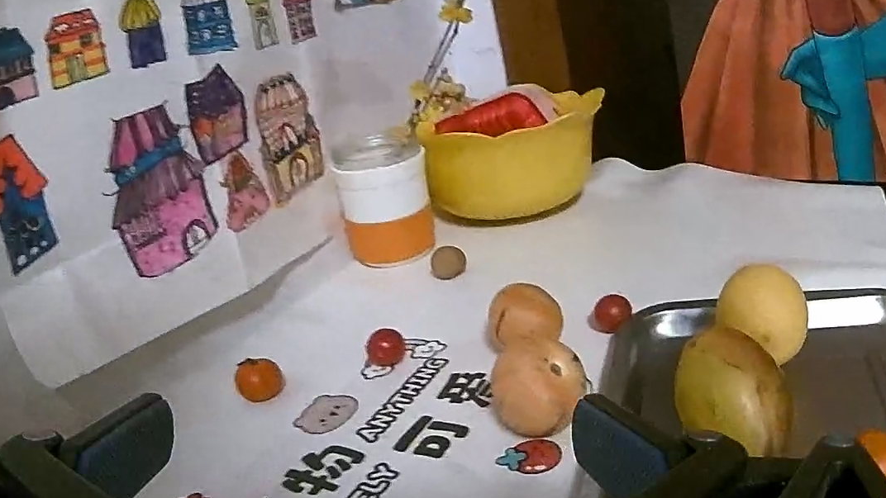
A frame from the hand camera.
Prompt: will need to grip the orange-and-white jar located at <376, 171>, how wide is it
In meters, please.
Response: 0.08 meters

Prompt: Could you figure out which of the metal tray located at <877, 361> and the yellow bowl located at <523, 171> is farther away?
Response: the yellow bowl

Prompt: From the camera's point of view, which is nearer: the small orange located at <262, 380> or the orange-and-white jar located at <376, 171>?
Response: the small orange

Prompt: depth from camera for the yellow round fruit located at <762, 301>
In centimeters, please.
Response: 27 centimeters

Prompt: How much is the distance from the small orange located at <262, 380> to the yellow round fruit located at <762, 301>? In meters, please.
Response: 0.29 meters

